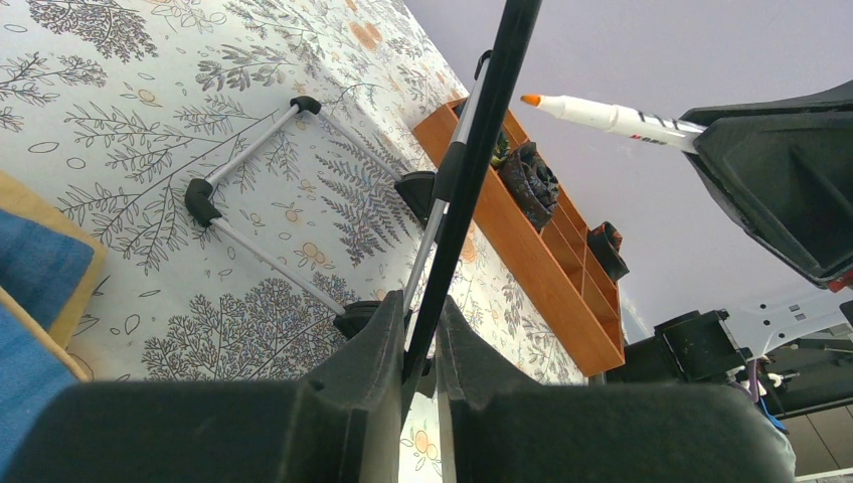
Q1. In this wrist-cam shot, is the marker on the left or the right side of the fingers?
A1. right

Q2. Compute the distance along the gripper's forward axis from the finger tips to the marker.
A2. approx. 2.2 in

